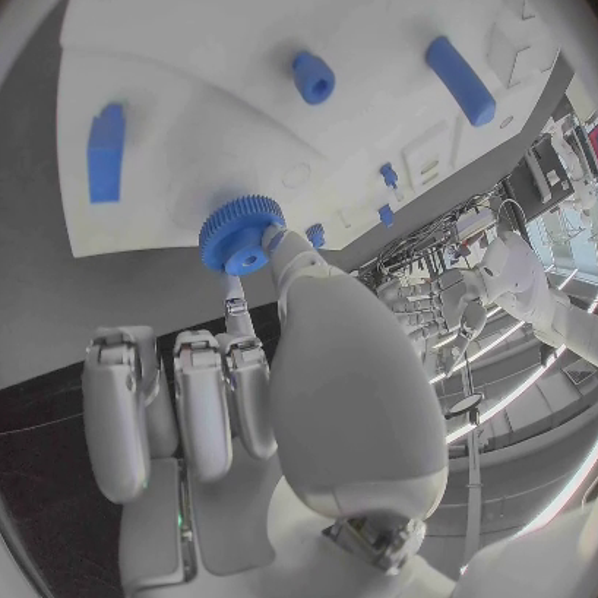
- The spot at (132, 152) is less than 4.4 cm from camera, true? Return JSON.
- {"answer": false}
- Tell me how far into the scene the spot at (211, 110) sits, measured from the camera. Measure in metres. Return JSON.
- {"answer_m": 0.068}
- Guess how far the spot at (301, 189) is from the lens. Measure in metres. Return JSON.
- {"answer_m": 0.157}
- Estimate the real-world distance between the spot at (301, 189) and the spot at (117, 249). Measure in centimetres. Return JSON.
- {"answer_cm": 14.8}
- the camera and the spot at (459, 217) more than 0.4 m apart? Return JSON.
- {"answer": true}
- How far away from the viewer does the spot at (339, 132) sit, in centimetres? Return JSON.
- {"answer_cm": 10.0}
